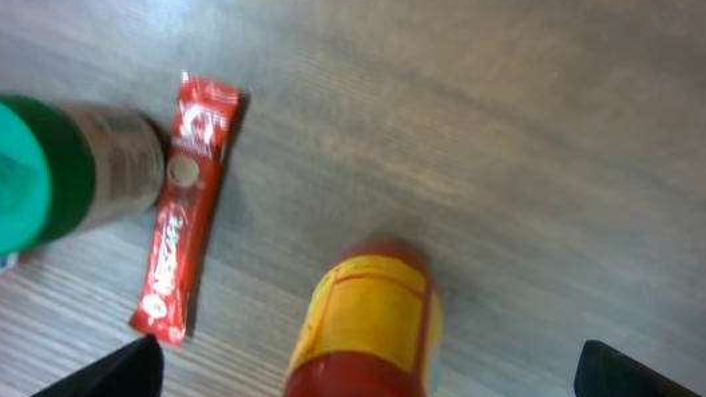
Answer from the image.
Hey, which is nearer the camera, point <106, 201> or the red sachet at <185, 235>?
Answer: point <106, 201>
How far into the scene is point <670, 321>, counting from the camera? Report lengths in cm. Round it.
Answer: ~22 cm
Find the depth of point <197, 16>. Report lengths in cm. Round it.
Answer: ~24 cm
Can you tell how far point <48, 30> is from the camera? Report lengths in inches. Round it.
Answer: ~10 in
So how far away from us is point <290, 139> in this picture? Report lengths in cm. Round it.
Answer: ~24 cm
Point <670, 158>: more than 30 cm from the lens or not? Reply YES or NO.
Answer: NO
